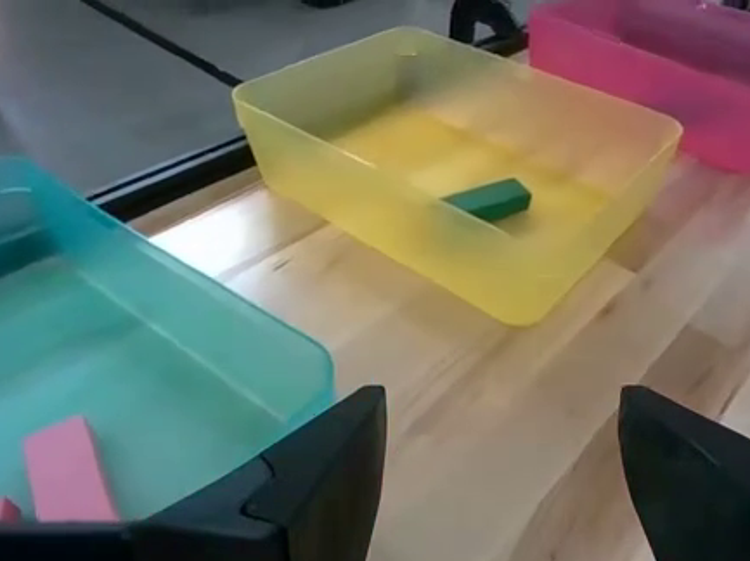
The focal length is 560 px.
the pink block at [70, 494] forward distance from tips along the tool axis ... 8.9 cm
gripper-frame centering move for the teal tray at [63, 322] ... 23.1 cm left; 5.4 cm down
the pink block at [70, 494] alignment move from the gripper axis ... 16.7 cm left; 8.8 cm down
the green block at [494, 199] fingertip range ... 29.4 cm
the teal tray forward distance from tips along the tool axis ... 19.3 cm
